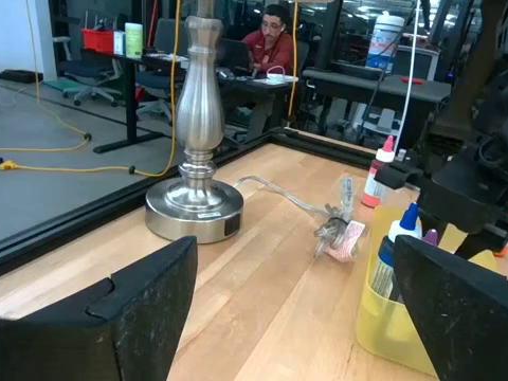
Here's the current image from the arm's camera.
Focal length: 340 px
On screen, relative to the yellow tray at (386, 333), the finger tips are higher.
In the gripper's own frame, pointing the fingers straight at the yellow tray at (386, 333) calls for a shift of 0.086 m right and 0.143 m down.
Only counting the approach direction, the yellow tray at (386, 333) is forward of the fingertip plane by 0.122 m.
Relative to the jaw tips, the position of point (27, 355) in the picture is lower.
